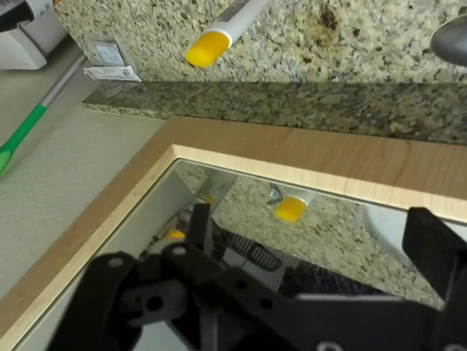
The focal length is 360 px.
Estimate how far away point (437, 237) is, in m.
0.134
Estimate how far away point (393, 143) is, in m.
0.316
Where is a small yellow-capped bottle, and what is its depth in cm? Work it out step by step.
Pixel: (223, 32)
Edges: (216, 18), (237, 39)
Size in the image = sqrt((237 - 216)**2 + (39 - 18)**2) = 30 px
Actual size ~ 2.9 cm
Distance = focal length * actual size / size in the image = 360 * 2.9 / 30 = 34.8 cm
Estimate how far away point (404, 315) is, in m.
0.091
